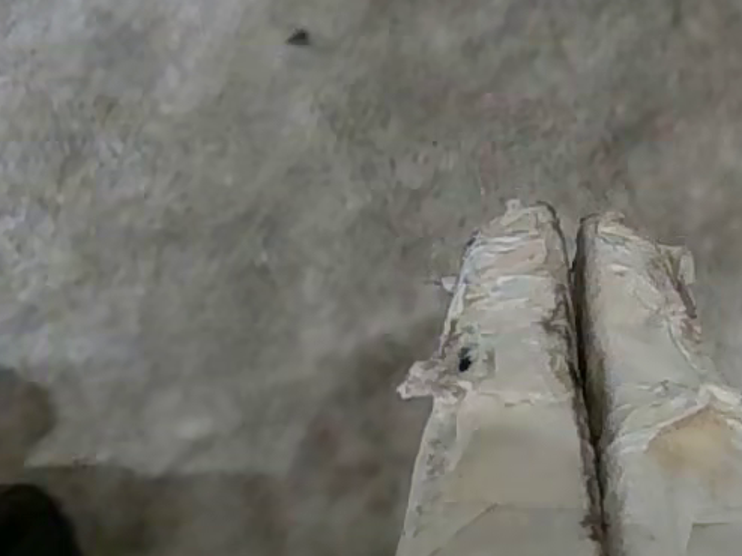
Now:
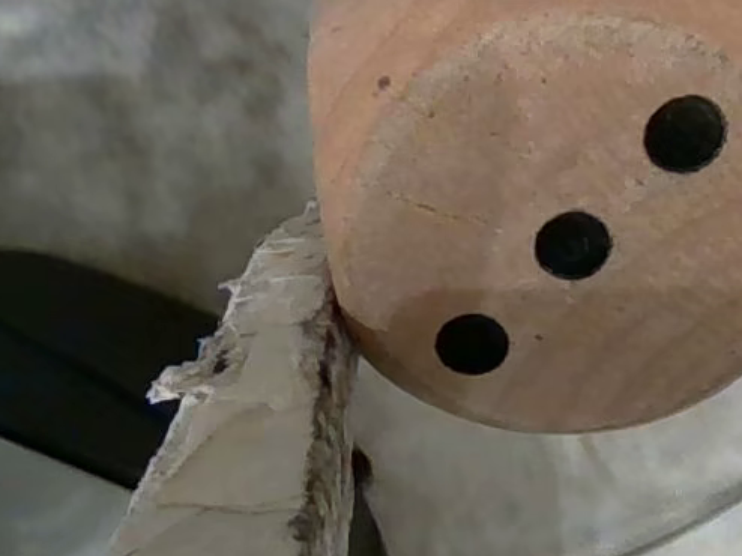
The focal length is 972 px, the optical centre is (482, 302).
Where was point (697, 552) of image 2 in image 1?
out of view
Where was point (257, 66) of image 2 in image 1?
[382, 472]
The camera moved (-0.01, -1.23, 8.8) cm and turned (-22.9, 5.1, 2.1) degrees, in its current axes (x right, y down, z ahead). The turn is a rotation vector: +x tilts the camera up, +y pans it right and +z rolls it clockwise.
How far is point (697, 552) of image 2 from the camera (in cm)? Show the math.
Match in image 1: out of view, so can't triangulate
Depth ≈ 66.7 cm
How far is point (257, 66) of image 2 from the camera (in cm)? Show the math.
Match in image 1: (382, 472)
Lens distortion: small
Corrected for the turn = (382, 472) rotated by (22.9, -5.1, -2.1) degrees = (290, 83)
Disparity in x = 290 - 257 = 33 px
Pixels from centre = 290 - 482 = -192 px
Depth = (focal length · move right - pixels from centre · move ahead) / disparity = (972 · (-0.01) - (-192) · 8.8) / 33 = (-9.72 - (-1689.6)) / 33 = 1679.88 / 33 = 50.9 cm
